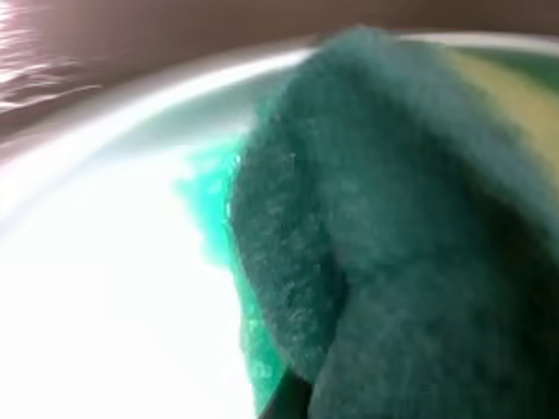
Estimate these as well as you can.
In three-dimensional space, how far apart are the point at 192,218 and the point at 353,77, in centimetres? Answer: about 3.2 cm
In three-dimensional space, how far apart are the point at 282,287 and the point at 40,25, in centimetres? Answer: about 4.8 cm
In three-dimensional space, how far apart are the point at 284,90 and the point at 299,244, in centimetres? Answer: about 2.2 cm
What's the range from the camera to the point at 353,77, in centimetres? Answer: about 8.2 cm
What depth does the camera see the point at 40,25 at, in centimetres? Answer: about 8.2 cm
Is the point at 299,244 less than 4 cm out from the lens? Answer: no
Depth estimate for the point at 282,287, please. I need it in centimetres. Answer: about 8.7 cm
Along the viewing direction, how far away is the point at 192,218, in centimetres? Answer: about 9.3 cm
